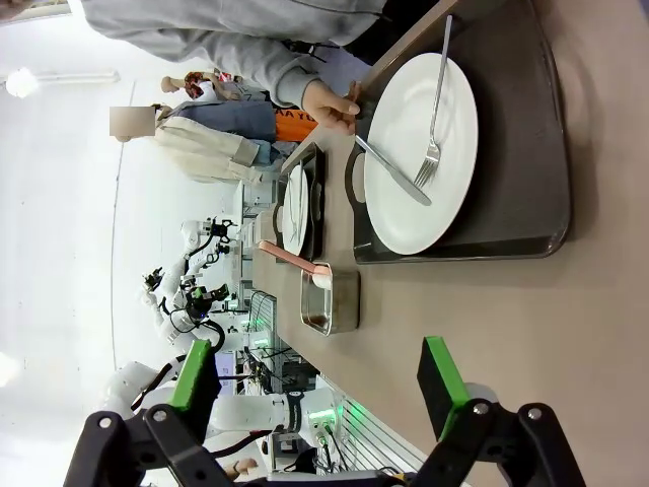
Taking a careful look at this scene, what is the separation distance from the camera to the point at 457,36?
1.242 ft

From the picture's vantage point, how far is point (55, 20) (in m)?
3.258

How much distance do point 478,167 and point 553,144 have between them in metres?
0.100

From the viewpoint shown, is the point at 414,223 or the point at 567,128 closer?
the point at 567,128

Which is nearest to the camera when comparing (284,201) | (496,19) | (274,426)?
(496,19)

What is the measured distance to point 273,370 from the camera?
84.40 inches

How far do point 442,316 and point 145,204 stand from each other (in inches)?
218.08

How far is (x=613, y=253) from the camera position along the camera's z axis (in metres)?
0.211

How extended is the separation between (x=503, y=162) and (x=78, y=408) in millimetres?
6048

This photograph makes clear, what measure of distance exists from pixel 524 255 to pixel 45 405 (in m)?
6.153

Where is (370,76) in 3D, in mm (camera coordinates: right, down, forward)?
(80, -310, 605)

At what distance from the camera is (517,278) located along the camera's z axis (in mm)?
305

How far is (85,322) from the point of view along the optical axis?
4.495 m

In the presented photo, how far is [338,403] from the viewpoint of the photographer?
40.90 inches

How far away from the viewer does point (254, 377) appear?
2.529 m

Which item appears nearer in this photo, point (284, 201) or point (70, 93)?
point (284, 201)

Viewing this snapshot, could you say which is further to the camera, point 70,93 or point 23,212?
point 70,93

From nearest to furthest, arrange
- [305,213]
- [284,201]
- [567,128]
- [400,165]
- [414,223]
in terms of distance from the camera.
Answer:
1. [567,128]
2. [414,223]
3. [400,165]
4. [305,213]
5. [284,201]

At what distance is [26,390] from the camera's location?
3812mm

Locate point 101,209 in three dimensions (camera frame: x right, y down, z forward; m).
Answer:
(-3.293, -0.593, 4.673)

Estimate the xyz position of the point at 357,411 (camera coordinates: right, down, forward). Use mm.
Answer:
(85, 440, 933)

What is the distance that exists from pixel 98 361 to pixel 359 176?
5508 millimetres
